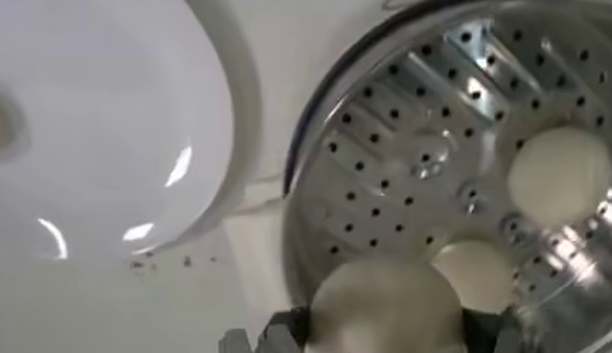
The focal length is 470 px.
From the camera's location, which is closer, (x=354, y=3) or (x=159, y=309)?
(x=354, y=3)

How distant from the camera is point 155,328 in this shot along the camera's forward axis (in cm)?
58.0

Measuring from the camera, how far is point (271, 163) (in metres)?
0.50

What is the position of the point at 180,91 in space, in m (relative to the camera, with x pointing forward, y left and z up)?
(0.457, 0.113, 0.077)

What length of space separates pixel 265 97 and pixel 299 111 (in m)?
0.04

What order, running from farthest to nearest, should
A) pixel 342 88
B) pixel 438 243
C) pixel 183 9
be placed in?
pixel 183 9 → pixel 438 243 → pixel 342 88

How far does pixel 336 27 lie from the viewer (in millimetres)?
445

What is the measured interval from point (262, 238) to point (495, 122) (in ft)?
0.61

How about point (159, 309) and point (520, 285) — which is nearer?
point (520, 285)

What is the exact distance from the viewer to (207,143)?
47.5 cm

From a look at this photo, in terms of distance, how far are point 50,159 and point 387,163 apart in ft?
1.10

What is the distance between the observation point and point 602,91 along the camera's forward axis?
322mm

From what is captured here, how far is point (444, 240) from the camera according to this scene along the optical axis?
0.37 metres

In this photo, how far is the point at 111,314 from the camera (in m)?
0.57

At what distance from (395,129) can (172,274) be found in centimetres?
33.7

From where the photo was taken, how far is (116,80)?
0.45 m

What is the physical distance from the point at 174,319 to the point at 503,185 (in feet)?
1.37

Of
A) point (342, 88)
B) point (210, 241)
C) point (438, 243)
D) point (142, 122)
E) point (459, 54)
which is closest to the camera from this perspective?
point (342, 88)

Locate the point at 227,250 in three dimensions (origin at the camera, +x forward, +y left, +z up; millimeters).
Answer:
(539, 87, -84)

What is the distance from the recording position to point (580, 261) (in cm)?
37.7

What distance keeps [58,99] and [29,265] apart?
19.6 centimetres

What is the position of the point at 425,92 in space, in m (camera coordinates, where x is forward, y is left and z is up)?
(0.322, -0.083, 0.058)

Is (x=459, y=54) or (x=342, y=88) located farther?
(x=459, y=54)
